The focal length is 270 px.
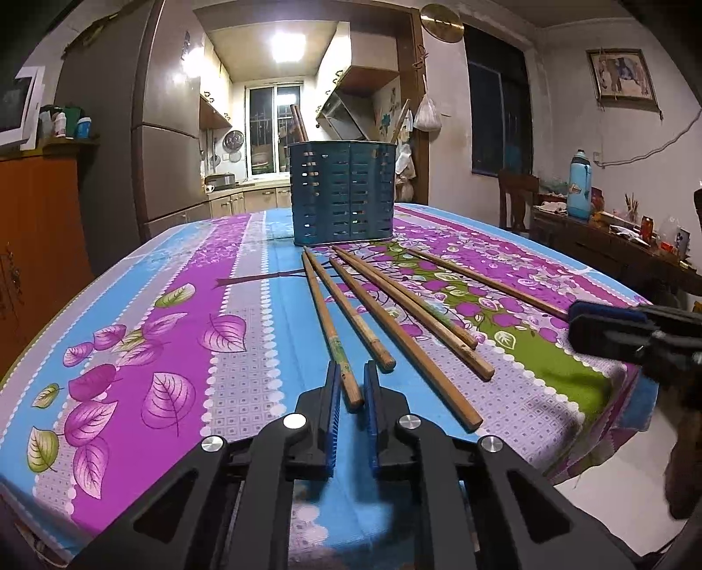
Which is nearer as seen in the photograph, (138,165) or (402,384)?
(402,384)

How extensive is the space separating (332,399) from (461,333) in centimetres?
10.2

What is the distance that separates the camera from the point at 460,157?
150.4 centimetres

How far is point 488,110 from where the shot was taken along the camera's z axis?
145.9 cm

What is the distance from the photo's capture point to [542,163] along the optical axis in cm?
170.7

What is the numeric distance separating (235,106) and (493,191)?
3.23 metres

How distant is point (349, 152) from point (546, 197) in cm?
208.0

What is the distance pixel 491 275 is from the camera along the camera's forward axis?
260 millimetres

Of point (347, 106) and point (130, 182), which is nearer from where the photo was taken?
point (130, 182)

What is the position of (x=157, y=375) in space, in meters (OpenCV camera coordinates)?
(-0.115, 0.046, 0.127)

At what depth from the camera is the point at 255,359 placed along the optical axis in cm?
14.7

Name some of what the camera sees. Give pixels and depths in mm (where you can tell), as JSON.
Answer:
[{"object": "chair", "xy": [518, 197], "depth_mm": 1676}, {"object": "flowered tablecloth", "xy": [184, 307], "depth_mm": 205}, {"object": "teal slotted utensil holder", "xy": [342, 193], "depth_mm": 331}, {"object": "blue bottle", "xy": [578, 184]}, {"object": "fridge", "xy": [171, 131], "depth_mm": 739}]

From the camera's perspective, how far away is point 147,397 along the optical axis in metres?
0.11

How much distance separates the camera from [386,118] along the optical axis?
1.85 m

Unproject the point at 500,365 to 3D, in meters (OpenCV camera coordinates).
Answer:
(0.087, 0.038, 0.136)

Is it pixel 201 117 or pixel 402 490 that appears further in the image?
pixel 201 117

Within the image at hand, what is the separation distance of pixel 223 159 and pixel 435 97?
9.070 feet

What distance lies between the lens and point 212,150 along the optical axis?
2.79 meters
